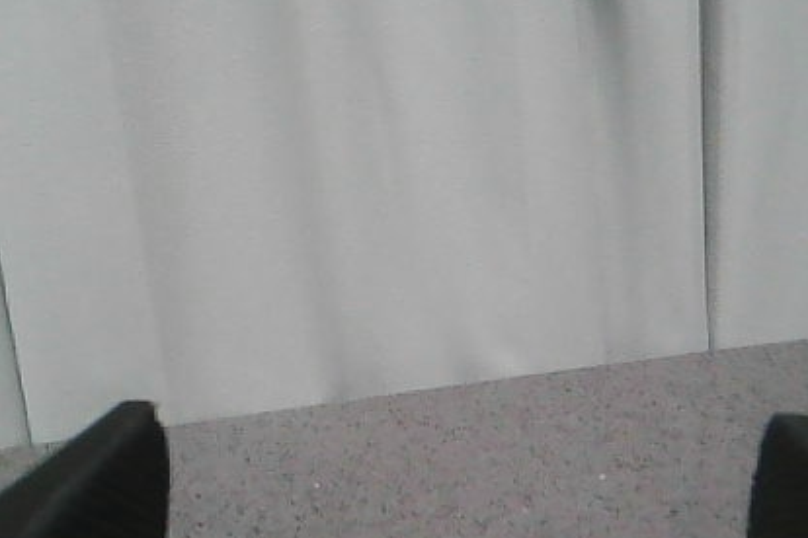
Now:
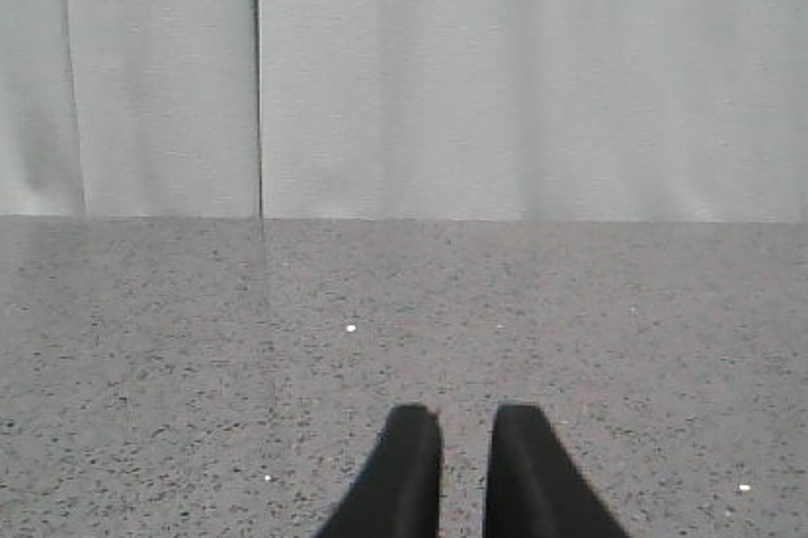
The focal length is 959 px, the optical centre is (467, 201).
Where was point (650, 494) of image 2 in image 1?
out of view
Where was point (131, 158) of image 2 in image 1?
out of view
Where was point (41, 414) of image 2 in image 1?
out of view
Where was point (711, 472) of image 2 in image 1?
out of view
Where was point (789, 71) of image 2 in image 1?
[581, 219]
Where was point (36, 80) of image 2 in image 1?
out of view
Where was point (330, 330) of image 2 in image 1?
out of view
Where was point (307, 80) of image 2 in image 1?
[62, 294]
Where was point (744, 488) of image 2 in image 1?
out of view
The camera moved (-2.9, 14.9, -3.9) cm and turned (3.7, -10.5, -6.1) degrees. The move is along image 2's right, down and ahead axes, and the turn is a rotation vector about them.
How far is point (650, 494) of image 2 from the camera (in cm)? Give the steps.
In image 1: out of view, so can't triangulate
Estimated depth ≈ 32.8 cm
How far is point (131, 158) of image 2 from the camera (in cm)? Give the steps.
In image 1: out of view, so can't triangulate
Estimated depth ≈ 63.9 cm
